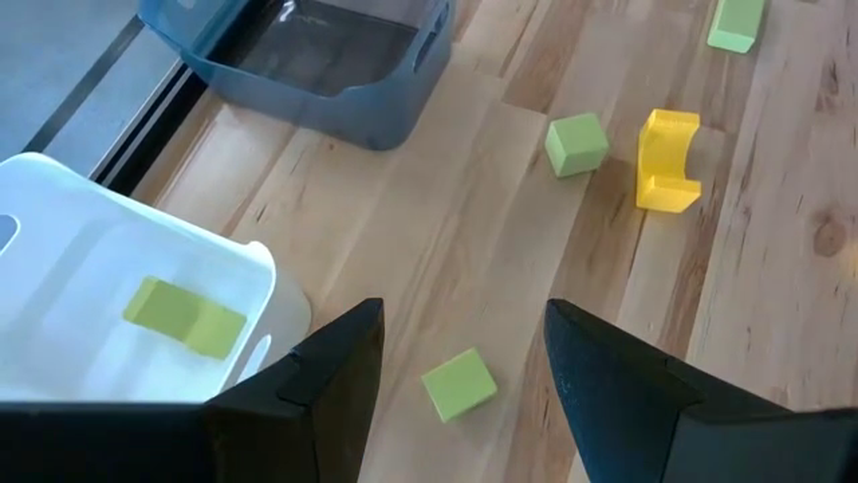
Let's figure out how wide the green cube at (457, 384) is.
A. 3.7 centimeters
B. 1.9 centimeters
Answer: A
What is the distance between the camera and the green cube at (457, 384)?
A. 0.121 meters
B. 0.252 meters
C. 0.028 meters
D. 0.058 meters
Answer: B
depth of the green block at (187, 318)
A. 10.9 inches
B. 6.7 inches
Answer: A
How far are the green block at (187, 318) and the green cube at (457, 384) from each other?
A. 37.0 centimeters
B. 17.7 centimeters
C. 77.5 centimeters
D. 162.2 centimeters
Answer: B
